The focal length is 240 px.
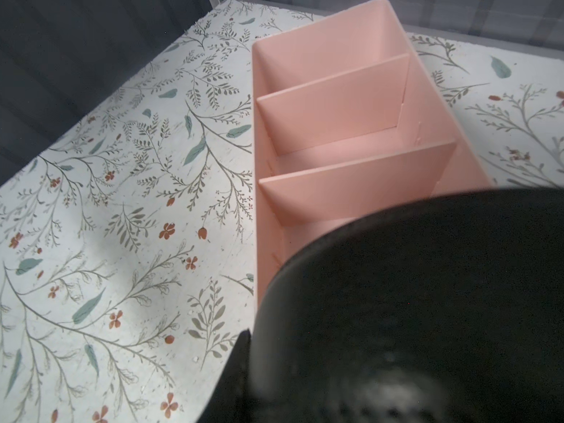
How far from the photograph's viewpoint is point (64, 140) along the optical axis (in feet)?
1.162

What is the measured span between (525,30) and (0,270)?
0.605 m

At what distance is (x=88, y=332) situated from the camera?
0.204 metres

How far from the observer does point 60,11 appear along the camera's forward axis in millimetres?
324

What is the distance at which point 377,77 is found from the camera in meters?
0.182

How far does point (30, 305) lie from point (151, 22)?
0.411 metres

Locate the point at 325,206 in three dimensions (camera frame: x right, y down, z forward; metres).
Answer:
(0.031, -0.004, 0.177)

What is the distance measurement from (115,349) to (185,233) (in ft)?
0.322

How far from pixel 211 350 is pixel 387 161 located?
16.7 cm

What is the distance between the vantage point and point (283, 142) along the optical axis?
23.0cm

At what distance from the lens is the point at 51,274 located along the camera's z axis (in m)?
0.243

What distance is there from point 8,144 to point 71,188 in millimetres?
155

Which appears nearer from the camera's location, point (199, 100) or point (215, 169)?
point (215, 169)

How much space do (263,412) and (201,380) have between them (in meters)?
0.141

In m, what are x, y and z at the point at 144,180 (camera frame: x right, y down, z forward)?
(-0.154, -0.033, 0.273)

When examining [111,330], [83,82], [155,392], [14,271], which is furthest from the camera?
[83,82]

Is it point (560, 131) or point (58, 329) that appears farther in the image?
point (58, 329)

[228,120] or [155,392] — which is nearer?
[155,392]

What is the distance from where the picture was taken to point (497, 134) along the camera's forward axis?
19.9cm

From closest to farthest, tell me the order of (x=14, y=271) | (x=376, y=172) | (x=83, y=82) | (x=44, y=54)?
(x=376, y=172) < (x=14, y=271) < (x=44, y=54) < (x=83, y=82)

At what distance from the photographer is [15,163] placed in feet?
1.171

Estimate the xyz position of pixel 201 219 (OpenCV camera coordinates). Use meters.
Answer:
(-0.076, 0.007, 0.230)

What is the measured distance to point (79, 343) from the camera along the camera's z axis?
20.2cm
